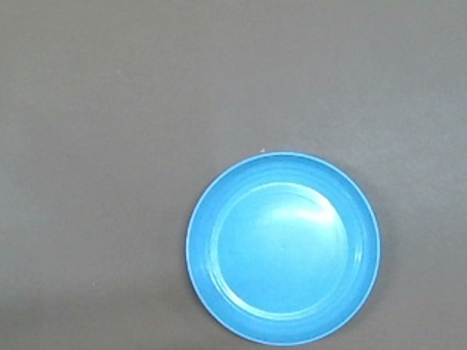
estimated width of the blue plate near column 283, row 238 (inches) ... 7.7
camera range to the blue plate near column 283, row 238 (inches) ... 23.3
